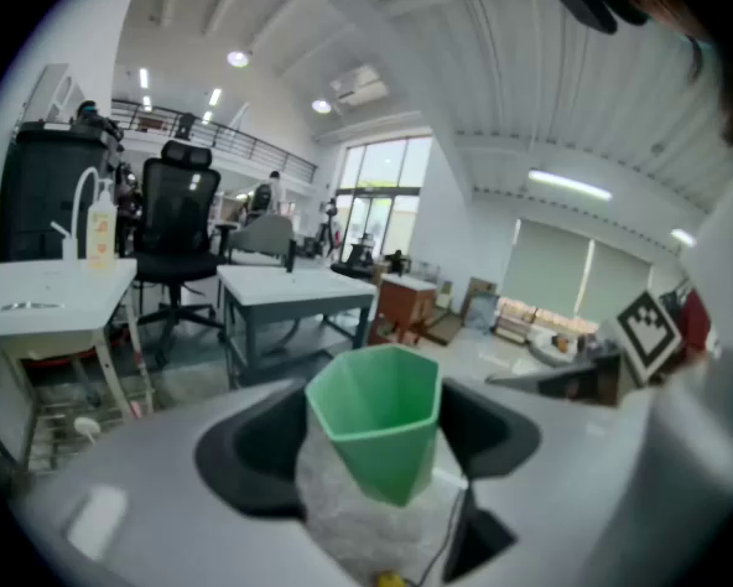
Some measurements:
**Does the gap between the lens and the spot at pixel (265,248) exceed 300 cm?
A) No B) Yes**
A)

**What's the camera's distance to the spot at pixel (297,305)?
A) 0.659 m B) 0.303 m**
A)

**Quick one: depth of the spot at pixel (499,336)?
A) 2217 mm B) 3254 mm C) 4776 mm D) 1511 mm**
B)

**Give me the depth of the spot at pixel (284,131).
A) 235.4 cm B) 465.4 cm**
B)

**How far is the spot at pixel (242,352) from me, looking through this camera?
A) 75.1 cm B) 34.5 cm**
A)

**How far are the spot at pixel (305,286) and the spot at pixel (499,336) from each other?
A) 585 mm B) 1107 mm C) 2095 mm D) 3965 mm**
D)

